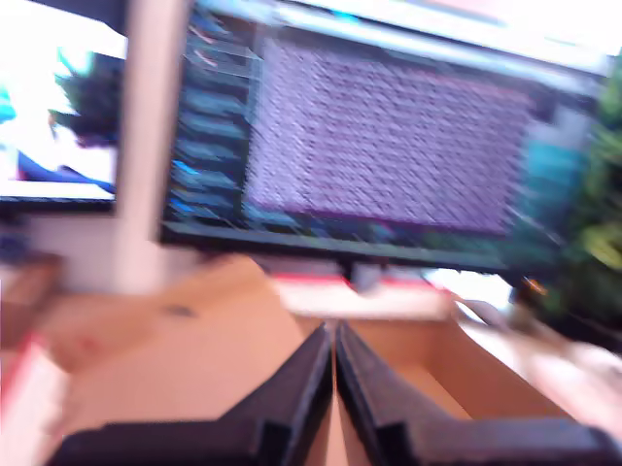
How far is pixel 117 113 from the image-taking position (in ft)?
1.650

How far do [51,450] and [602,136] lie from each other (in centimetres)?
71.1

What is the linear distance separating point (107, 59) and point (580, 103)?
1.936 feet

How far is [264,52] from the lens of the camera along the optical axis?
0.483 meters

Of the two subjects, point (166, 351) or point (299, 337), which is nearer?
point (299, 337)

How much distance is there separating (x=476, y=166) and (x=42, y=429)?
52.7cm

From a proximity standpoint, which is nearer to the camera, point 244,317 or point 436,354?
point 244,317

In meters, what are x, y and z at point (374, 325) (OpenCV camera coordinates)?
(0.061, 0.097, 0.510)

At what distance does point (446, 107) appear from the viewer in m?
0.546

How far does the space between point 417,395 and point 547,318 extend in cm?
79.7

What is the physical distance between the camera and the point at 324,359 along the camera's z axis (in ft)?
0.348

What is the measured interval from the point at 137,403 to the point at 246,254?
22.4 cm

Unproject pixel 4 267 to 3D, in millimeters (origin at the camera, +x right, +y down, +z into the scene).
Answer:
(-356, 29, 494)

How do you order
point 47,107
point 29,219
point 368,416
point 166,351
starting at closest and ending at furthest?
point 368,416 < point 166,351 < point 47,107 < point 29,219

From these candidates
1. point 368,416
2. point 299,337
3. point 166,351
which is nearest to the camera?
point 368,416

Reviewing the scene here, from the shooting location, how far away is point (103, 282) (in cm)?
59.4

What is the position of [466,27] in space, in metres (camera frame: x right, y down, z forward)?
(0.174, -0.260, 0.535)

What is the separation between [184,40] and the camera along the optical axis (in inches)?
18.23

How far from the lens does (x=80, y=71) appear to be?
1.526 ft

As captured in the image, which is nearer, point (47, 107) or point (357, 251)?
point (47, 107)

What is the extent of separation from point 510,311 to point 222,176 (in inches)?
21.00

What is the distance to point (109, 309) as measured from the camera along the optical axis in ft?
1.393

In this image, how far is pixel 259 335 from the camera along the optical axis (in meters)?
0.353
